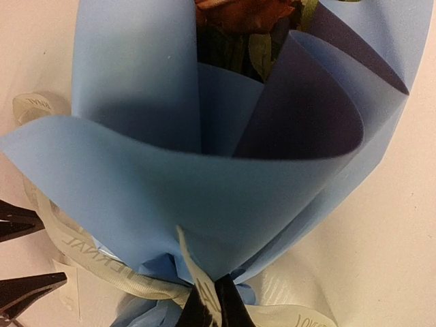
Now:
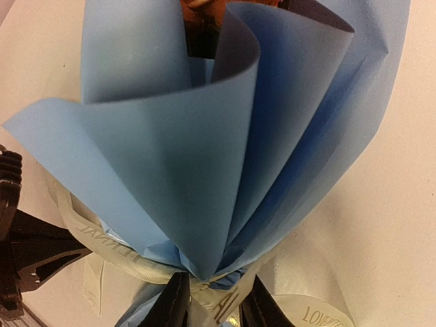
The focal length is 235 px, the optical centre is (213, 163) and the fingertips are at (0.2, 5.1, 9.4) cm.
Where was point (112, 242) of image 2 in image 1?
[102, 257]
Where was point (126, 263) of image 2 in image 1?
[119, 279]
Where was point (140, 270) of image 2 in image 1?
[135, 287]
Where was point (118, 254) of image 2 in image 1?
[110, 270]
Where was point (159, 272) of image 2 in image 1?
[155, 288]
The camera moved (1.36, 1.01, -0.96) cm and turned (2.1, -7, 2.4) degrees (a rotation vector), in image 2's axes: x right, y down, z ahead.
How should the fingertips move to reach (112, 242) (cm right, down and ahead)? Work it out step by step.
Match in image 1: (102, 257)
Lens distortion: too large to triangulate
Depth ≈ 12.1 cm
Right of the camera ≈ -5.8 cm
Down from the camera ≈ 4.5 cm
From the fingertips = (right, down, depth) - fingertips = (-5.8, 4.5, 12.1) - (0.2, 5.1, 9.4) = (-6.0, -0.6, 2.7) cm
Is that point where the fingertips would close? no
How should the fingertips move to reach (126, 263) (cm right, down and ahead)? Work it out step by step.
Match in image 1: (119, 279)
Lens distortion: too large to triangulate
Depth ≈ 11.5 cm
Right of the camera ≈ -4.7 cm
Down from the camera ≈ 5.4 cm
From the fingertips = (right, down, depth) - fingertips = (-4.7, 5.4, 11.5) - (0.2, 5.1, 9.4) = (-4.9, 0.3, 2.1) cm
Is that point where the fingertips would close? no
